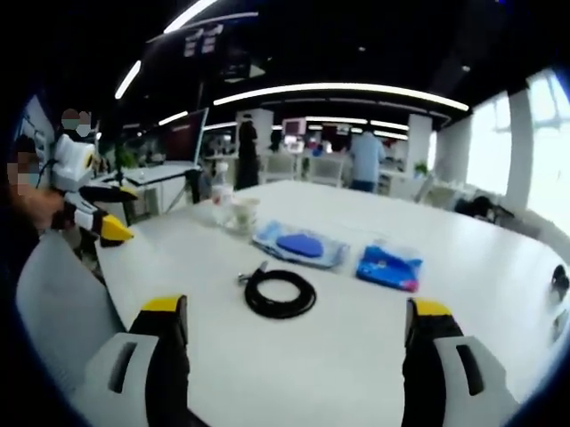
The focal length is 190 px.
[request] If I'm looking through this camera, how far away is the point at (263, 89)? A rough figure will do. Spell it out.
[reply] One hundred fifty-two inches
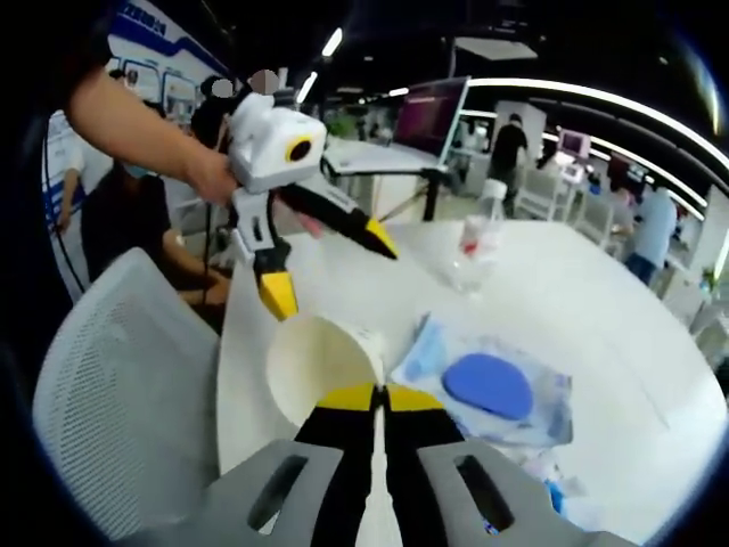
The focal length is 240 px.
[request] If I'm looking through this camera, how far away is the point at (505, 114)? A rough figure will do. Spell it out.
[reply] One hundred forty-six inches
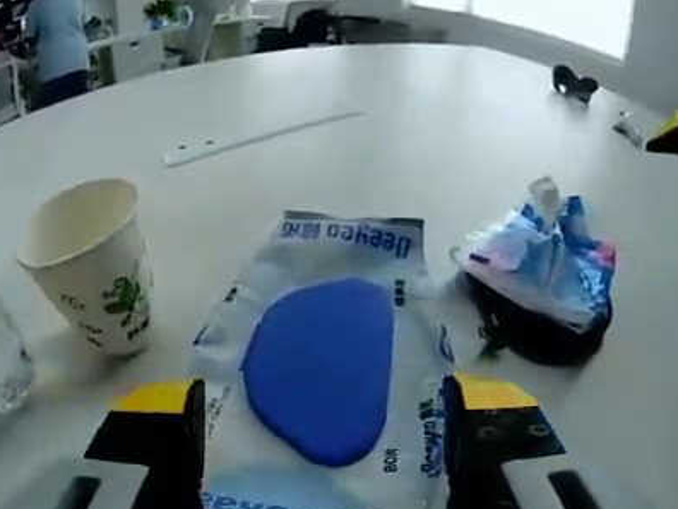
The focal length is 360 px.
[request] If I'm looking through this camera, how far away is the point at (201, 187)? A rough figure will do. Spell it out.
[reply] Thirteen inches
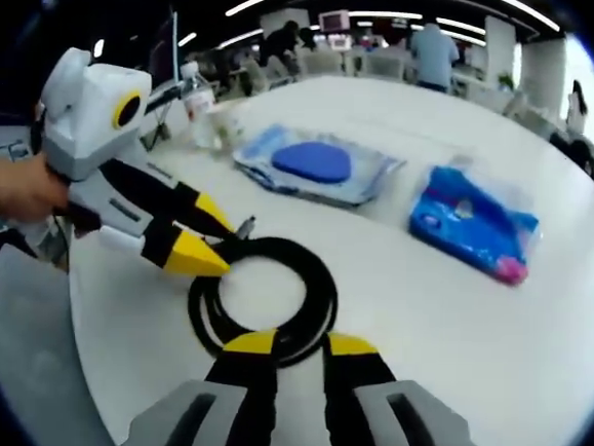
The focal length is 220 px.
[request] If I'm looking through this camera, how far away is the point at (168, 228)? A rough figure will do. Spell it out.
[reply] Five inches
